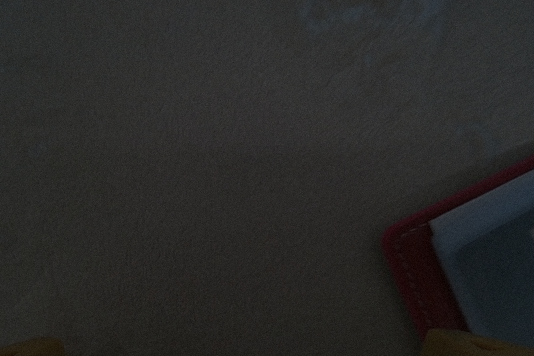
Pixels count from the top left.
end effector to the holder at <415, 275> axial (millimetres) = 13
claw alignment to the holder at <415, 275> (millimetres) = right: 49, then up: 14
